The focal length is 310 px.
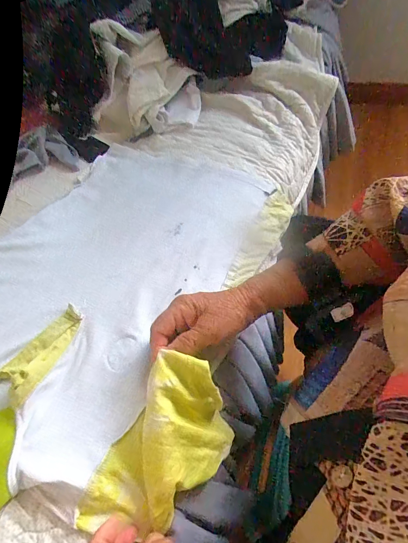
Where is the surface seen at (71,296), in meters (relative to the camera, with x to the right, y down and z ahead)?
(-0.178, 0.033, 0.419)

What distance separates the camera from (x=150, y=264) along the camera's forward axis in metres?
0.44

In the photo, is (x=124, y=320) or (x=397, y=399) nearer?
(x=397, y=399)

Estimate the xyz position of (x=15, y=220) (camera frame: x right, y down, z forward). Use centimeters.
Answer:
(-31.0, -8.3, 51.4)

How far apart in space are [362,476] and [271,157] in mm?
499

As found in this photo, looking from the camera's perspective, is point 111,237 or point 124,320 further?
point 111,237

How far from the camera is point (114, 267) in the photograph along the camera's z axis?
445mm

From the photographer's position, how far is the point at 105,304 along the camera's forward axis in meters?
0.41

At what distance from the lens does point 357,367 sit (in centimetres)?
25.4

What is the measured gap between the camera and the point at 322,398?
263 millimetres

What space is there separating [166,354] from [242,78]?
24.67 inches

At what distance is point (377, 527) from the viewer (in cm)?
16.2

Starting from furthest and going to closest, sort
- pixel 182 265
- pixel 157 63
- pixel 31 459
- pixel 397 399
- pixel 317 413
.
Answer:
pixel 157 63 > pixel 182 265 > pixel 31 459 > pixel 317 413 > pixel 397 399

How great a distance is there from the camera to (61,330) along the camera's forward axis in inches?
15.41

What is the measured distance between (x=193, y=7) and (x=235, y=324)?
2.698ft

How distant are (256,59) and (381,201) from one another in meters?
0.59

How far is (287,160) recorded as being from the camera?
0.56 m

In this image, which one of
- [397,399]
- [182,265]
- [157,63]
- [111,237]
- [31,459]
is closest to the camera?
[397,399]

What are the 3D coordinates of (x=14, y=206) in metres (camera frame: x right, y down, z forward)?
(-0.322, -0.110, 0.531)

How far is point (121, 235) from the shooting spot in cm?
48.8

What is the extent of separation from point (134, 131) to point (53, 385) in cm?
50.6

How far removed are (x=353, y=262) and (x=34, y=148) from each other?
1.917 ft

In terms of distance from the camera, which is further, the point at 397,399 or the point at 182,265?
the point at 182,265
